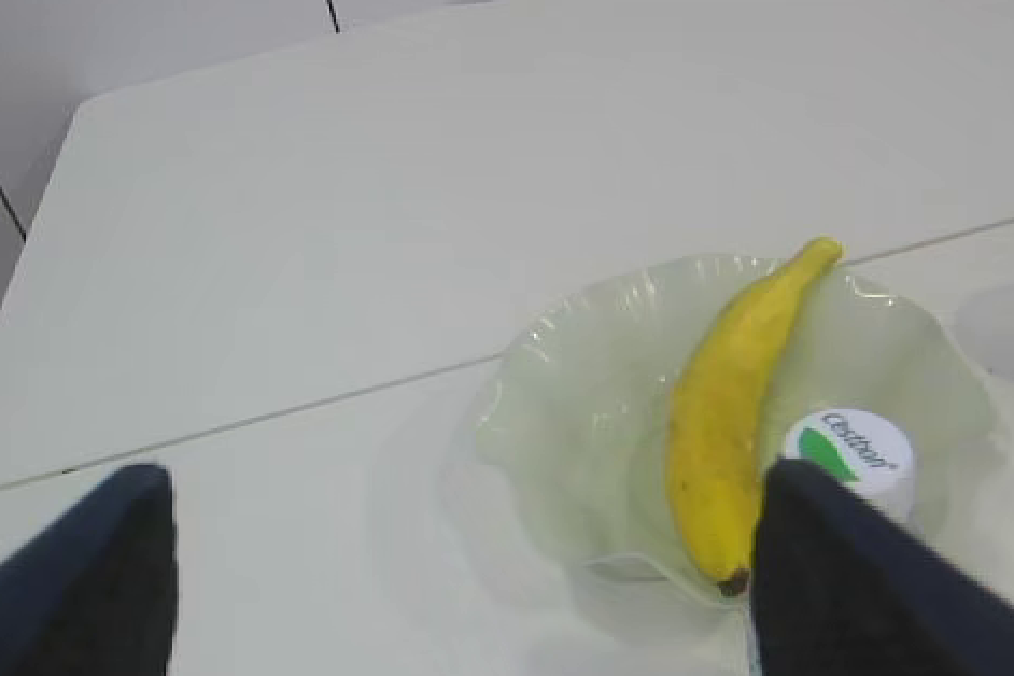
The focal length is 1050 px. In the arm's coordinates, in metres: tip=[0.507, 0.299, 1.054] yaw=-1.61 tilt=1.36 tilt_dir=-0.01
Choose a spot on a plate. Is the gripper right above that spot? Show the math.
Plate: at (582, 410)
Going straight down, the gripper lands: below the image
Gap right in the image ≈ 0.022 m
Gap up in the image ≈ 0.323 m
Image right, in the arm's axes = (cos(yaw), sin(yaw)) = (cos(-1.61), sin(-1.61)) = (-0.039, -0.999)
Image up, in the arm's axes = (-sin(yaw), cos(yaw)) = (0.999, -0.039)
Move = gap right * image right + gap up * image up = 0.022 * (-0.039, -0.999) + 0.323 * (0.999, -0.039) = (0.322, -0.035) m
Target = tip + move = (0.507, 0.299) + (0.322, -0.035) = (0.829, 0.264) m
Length of the move = sqrt(0.322^2 + (-0.035)^2) = 0.324 m
Lined up (within 0.02 m)? 0.324 >= 0.02, so no
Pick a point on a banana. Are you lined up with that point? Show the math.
Banana: at (726, 418)
Going straight down, the gripper lands: below the image
Gap right in the image ≈ 0.083 m
Gap up in the image ≈ 0.273 m
Image right, in the arm's axes = (cos(yaw), sin(yaw)) = (cos(-1.61), sin(-1.61)) = (-0.039, -0.999)
Image up, in the arm's axes = (-sin(yaw), cos(yaw)) = (0.999, -0.039)
Move = gap right * image right + gap up * image up = 0.083 * (-0.039, -0.999) + 0.273 * (0.999, -0.039) = (0.269, -0.094) m
Target = tip + move = (0.507, 0.299) + (0.269, -0.094) = (0.776, 0.205) m
Length of the move = sqrt(0.269^2 + (-0.094)^2) = 0.285 m
Lined up (within 0.02 m)? 0.285 >= 0.02, so no
